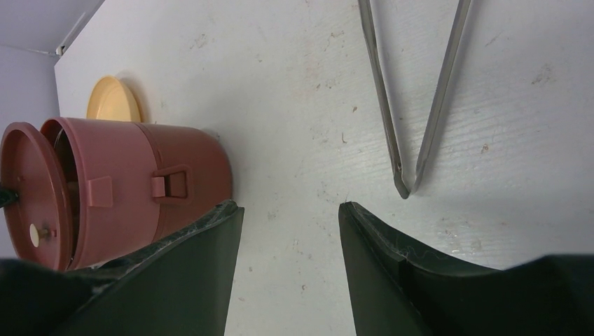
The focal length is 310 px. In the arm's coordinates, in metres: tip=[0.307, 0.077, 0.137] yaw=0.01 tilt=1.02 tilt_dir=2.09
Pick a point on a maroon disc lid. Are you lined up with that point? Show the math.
Maroon disc lid: pixel (38, 215)
Where the gripper would land if lowered straight down: (389, 185)
Offset right in the image ≈ -0.254 m
Offset up in the image ≈ -0.028 m
Image right, in the arm's axes = (cos(yaw), sin(yaw)) = (cos(0.01), sin(0.01)) = (1.000, 0.010)
Image up, in the arm's axes = (-sin(yaw), cos(yaw)) = (-0.010, 1.000)
Move = offset right · image right + offset up · image up = -0.254 · (1.000, 0.010) + (-0.028) · (-0.010, 1.000) = (-0.254, -0.031) m
Target = tip + move = (0.307, 0.077) + (-0.254, -0.031) = (0.053, 0.046) m
Distance to move = √((-0.254)² + (-0.031)²) = 0.256 m
Lined up (within 0.02 m)? 0.256 ≥ 0.02, so no
